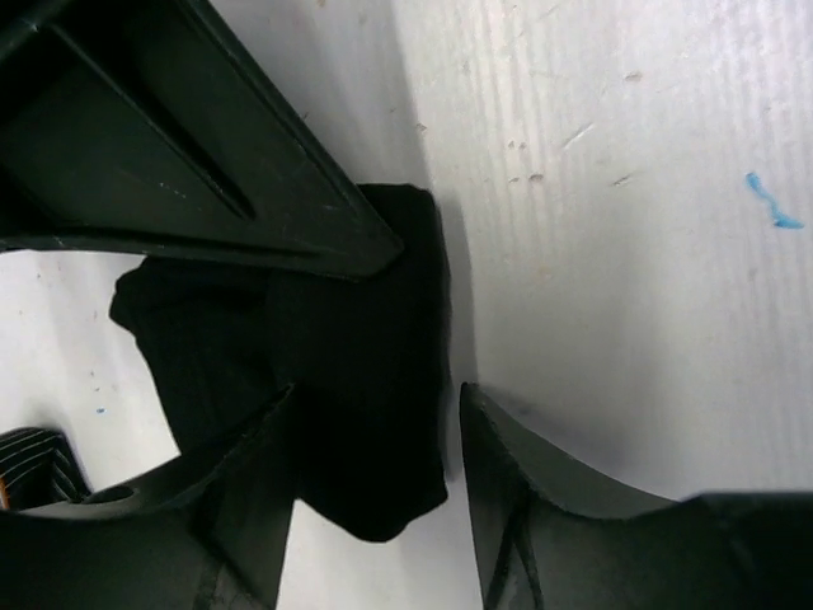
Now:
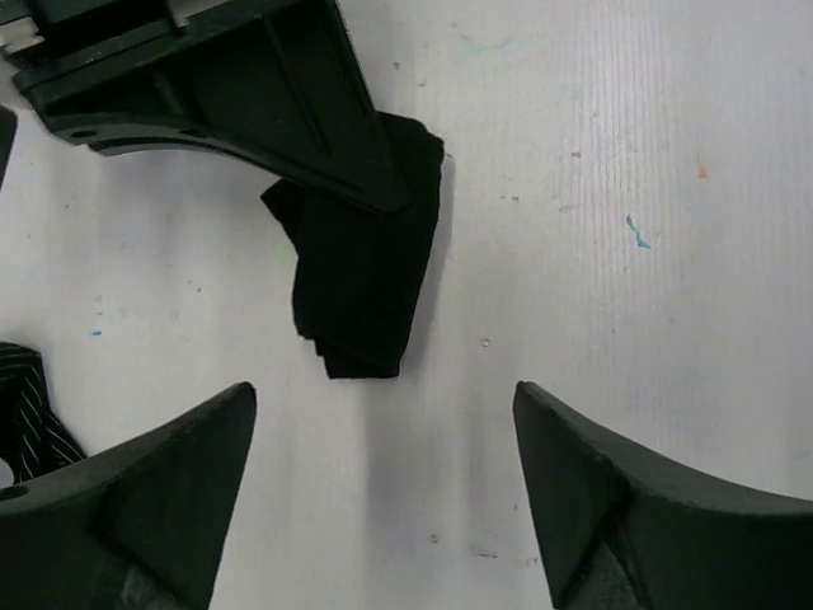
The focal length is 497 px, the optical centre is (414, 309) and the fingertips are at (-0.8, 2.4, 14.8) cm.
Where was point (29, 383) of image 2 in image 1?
[57, 467]
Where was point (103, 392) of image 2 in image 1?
[122, 470]
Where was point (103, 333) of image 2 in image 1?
[106, 410]
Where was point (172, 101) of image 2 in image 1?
out of view
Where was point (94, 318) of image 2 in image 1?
[94, 394]
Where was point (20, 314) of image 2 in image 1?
[37, 392]
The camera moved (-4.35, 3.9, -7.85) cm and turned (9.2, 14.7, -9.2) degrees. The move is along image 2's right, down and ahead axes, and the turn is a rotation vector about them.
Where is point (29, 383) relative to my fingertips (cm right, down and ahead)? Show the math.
Same point in image 1: (57, 467)
Lens distortion: small
Corrected for the turn = (57, 467) rotated by (-9.2, -14.7, 9.2) degrees = (-266, 527)
Parallax in x = -266 − 29 = -295 px
Pixels from centre = -266 − 414 = -680 px
Depth = (focal length × move right − pixels from centre × move ahead) / parallax = (497 × (-4.35) − (-680) × (-7.85)) / (-295) = (-2161.95 − 5338) / (-295) = -7499.95 / (-295) = 25.4 cm
Right of the camera ≈ -20.0 cm
Down from the camera ≈ 3.8 cm
Offset = (right, down, depth) − fingertips = (-20.0, 3.8, 25.4) − (-0.8, 2.4, 14.8) = (-19.2, 1.4, 10.6) cm
If I closed now, would that point be between the fingertips? no
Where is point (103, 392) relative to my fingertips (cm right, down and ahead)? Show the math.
Same point in image 1: (122, 470)
Lens distortion: small
Corrected for the turn = (122, 470) rotated by (-9.2, -14.7, 9.2) degrees = (-157, 538)
Parallax in x = -157 − 103 = -260 px
Pixels from centre = -157 − 414 = -571 px
Depth = (focal length × move right − pixels from centre × move ahead) / parallax = (497 × (-4.35) − (-571) × (-7.85)) / (-260) = (-2161.95 − 4482.35) / (-260) = -6644.3 / (-260) = 25.6 cm
Right of the camera ≈ -16.3 cm
Down from the camera ≈ 4.3 cm
Offset = (right, down, depth) − fingertips = (-16.3, 4.3, 25.6) − (-0.8, 2.4, 14.8) = (-15.5, 1.9, 10.8) cm
If I closed now, would that point be between the fingertips? no
